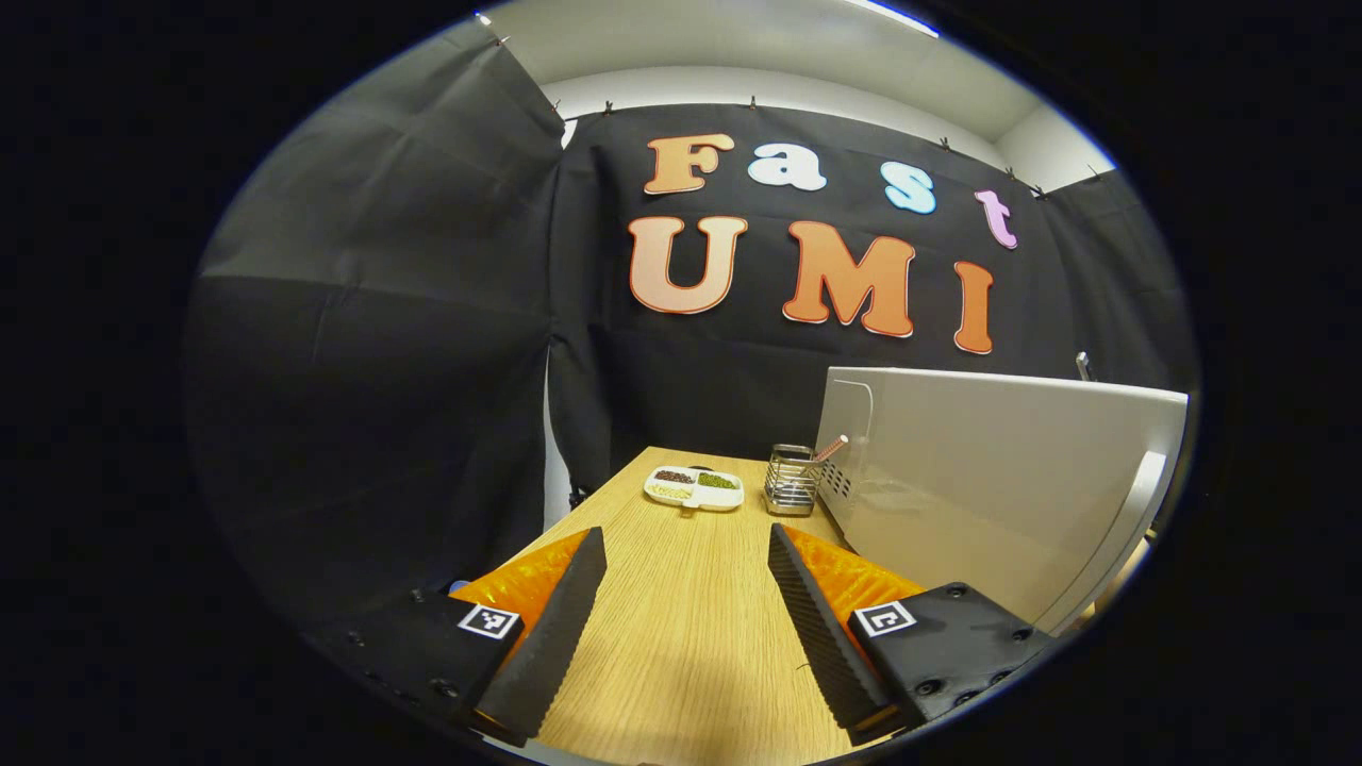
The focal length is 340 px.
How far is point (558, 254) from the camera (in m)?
0.853
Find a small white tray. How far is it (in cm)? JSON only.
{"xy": [711, 498], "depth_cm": 49.8}
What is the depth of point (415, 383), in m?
0.449
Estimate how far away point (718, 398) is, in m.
0.873
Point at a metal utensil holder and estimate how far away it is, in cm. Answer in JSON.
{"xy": [792, 471], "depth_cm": 50.8}
